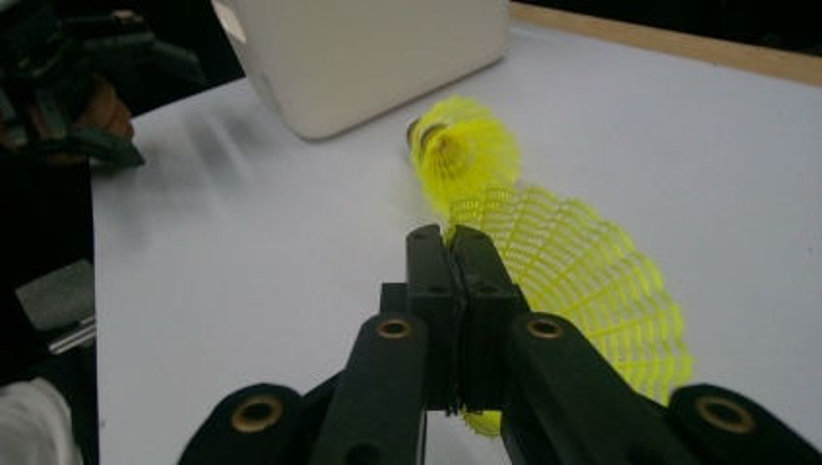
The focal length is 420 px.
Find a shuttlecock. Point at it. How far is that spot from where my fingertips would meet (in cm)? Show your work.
Where the fingertips would meet: pixel (443, 257), depth ≈ 11.2 cm
Shuttlecock: pixel (464, 144), depth ≈ 27.6 cm
Forward = object depth − fingertip depth = 27.6 − 11.2 = 16.4 cm
Right of the fingertips ≈ 2.7 cm
Down from the fingertips ≈ -6.4 cm
Total distance = √(forward² + right² + down²) = √(16.4² + 2.7² + (-6.4)²) = 17.8 cm
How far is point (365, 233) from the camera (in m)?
0.274
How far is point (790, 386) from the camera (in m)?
0.164
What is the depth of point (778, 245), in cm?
21.3
